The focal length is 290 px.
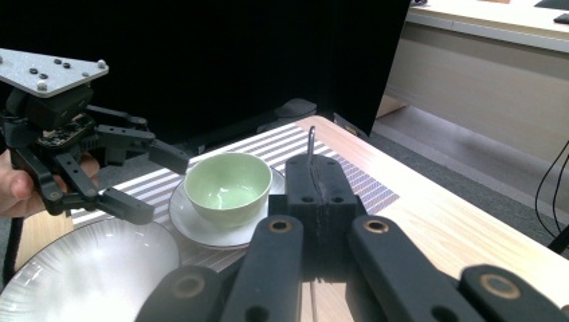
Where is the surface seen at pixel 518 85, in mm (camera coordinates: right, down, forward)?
(991, -316, 1221)

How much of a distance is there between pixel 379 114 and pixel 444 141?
450 millimetres

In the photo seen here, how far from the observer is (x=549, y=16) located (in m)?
1.253

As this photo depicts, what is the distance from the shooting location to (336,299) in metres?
0.342

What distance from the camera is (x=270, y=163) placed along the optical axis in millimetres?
558

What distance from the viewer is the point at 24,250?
0.397 m

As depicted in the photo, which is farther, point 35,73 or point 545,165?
point 545,165

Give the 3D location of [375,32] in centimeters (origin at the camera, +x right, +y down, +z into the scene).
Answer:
(41.2, -57.5, 131.1)

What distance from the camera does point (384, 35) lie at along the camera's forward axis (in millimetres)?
1277

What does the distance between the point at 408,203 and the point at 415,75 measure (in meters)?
1.342

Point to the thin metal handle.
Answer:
[312,141]

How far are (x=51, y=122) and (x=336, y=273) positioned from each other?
249 mm

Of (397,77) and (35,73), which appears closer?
(35,73)

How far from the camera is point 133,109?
125.8 centimetres

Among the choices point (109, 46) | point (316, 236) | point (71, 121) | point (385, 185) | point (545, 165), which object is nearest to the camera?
point (316, 236)

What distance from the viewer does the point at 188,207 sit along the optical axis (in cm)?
44.3

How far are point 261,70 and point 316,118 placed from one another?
987 mm

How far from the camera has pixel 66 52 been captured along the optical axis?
1014mm
